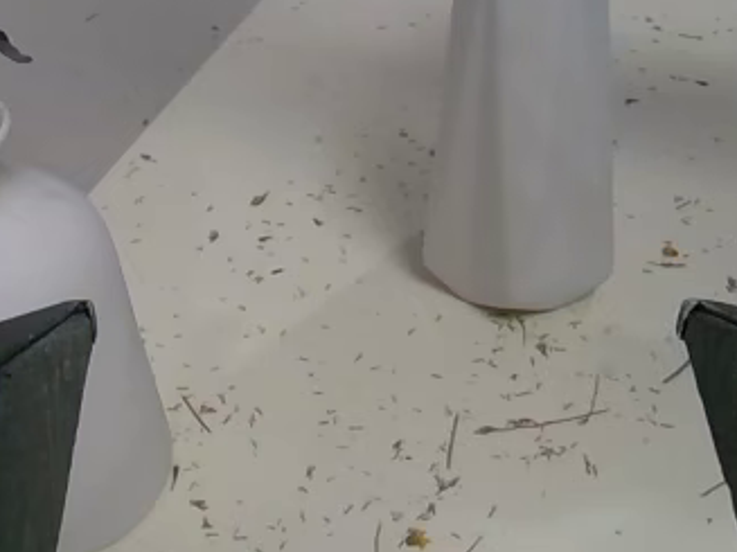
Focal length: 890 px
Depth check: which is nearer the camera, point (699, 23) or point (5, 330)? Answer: point (5, 330)
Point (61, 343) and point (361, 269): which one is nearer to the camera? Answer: point (61, 343)
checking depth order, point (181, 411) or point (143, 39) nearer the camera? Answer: point (181, 411)
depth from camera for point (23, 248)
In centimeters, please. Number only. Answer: 22.1
